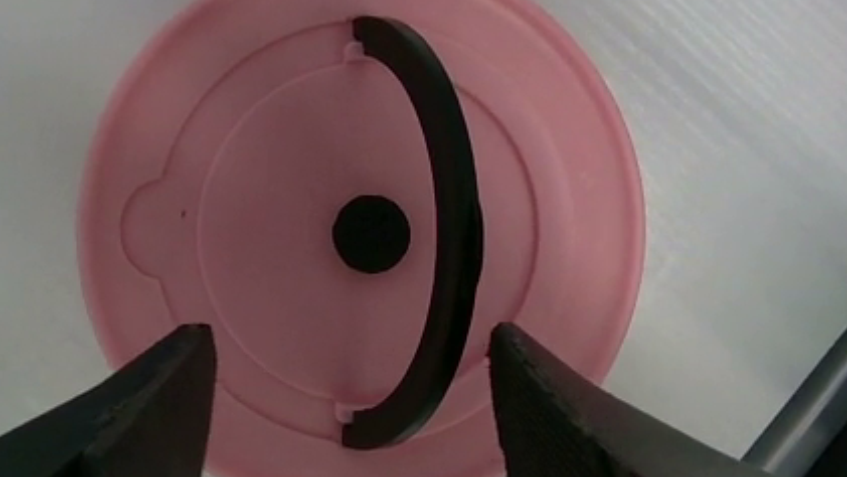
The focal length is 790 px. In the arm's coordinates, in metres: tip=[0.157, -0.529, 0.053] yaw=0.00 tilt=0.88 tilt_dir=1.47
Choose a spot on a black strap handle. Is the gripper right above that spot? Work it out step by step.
Black strap handle: pixel (391, 41)
Spot straight below the gripper: (335, 333)
Error right in the image ≈ 0.009 m
Error up in the image ≈ 0.058 m
Image right, in the arm's axes = (cos(yaw), sin(yaw)) = (cos(0.00), sin(0.00)) = (1.000, 0.000)
Image up, in the arm's axes = (-sin(yaw), cos(yaw)) = (0.000, 1.000)
Move = error right * image right + error up * image up = 0.009 * (1.000, 0.000) + 0.058 * (0.000, 1.000) = (0.009, 0.058) m
New position = tip + move = (0.157, -0.529) + (0.009, 0.058) = (0.166, -0.471) m
Length of the move = sqrt(0.009^2 + 0.058^2) = 0.059 m
Lined up (within 0.02 m)? 0.059 >= 0.02, so no
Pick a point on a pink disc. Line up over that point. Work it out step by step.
Pink disc: pixel (252, 121)
Spot straight below the gripper: (335, 333)
Error right in the image ≈ -0.018 m
Error up in the image ≈ 0.045 m
Image right, in the arm's axes = (cos(yaw), sin(yaw)) = (cos(0.00), sin(0.00)) = (1.000, 0.000)
Image up, in the arm's axes = (-sin(yaw), cos(yaw)) = (0.000, 1.000)
Move = error right * image right + error up * image up = -0.018 * (1.000, 0.000) + 0.045 * (0.000, 1.000) = (-0.018, 0.045) m
New position = tip + move = (0.157, -0.529) + (-0.018, 0.045) = (0.139, -0.484) m
Length of the move = sqrt((-0.018)^2 + 0.045^2) = 0.048 m
Lined up already (within 0.02 m)? 0.048 >= 0.02, so no
